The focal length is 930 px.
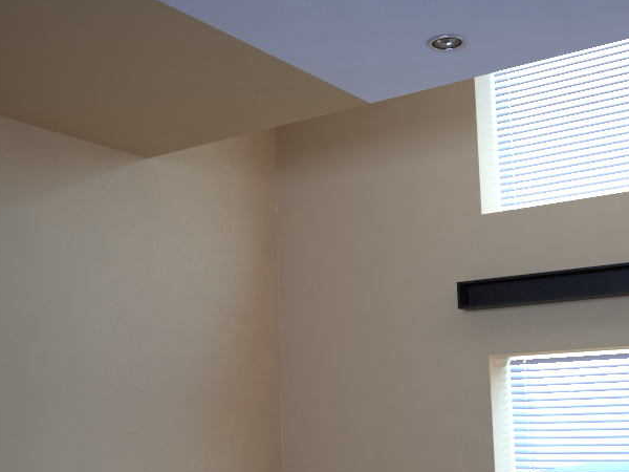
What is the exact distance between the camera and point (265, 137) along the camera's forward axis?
8800 millimetres

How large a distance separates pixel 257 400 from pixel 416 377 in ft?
4.84

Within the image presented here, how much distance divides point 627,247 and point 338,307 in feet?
8.50

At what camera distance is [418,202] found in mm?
7895

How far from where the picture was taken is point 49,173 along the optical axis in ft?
21.8

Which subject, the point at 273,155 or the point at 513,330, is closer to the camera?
the point at 513,330

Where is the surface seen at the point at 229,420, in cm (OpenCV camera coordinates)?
(-73, 156, 783)

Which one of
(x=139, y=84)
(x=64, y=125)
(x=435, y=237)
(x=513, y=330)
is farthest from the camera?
(x=435, y=237)

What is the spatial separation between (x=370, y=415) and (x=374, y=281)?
45.5 inches

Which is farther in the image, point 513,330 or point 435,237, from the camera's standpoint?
point 435,237

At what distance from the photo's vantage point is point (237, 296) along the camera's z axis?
8.15 metres

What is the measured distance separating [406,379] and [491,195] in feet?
5.54

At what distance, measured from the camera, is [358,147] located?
329 inches

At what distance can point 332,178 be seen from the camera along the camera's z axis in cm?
846

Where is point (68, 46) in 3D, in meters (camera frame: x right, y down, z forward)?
(-1.36, -1.04, 5.25)

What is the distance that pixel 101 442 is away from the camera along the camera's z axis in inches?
263

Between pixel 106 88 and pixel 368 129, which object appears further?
pixel 368 129

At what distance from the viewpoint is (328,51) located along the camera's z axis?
17.7ft

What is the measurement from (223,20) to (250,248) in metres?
3.65

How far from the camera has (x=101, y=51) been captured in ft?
17.5

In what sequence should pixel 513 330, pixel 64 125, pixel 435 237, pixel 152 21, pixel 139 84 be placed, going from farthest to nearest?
pixel 435 237 > pixel 513 330 > pixel 64 125 > pixel 139 84 > pixel 152 21

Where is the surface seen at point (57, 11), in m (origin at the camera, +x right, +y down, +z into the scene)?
(-1.30, -1.13, 4.80)

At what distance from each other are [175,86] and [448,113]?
279cm
